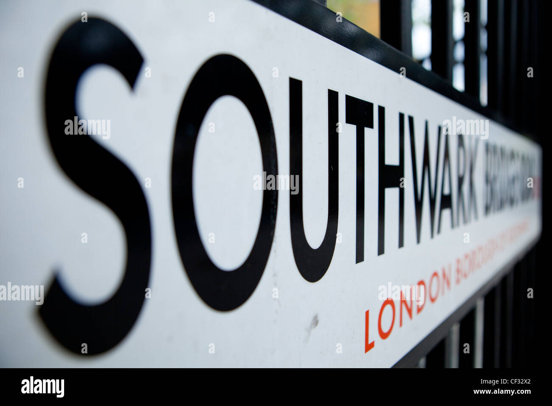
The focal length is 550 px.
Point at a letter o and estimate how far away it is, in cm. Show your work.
Position in the image: (182, 198)
Edge pixels: (220, 308), (222, 54)
Size in the image = √((222 - 220)² + (308 - 54)²) = 254 px
Actual size ≈ 9.0 cm
Distance = focal length · actual size / size in the image = 550 · 9.0 / 254 = 19.5 cm
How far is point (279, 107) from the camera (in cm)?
21.5
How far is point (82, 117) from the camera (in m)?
0.16
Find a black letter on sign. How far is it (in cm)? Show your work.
Position in the image: (91, 178)
Edge pixels: (88, 21), (105, 349)
Size in the image = √((105 - 88)² + (349 - 21)²) = 328 px
Actual size ≈ 10.0 cm
Distance = focal length · actual size / size in the image = 550 · 10.0 / 328 = 16.8 cm
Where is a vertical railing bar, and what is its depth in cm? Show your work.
Position in the image: (497, 323)
Edge pixels: (496, 367), (499, 283)
Size in the image = √((499 - 496)² + (367 - 283)²) = 84 px
Actual size ≈ 9.6 cm
Distance = focal length · actual size / size in the image = 550 · 9.6 / 84 = 62.9 cm
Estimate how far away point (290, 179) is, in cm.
22.1
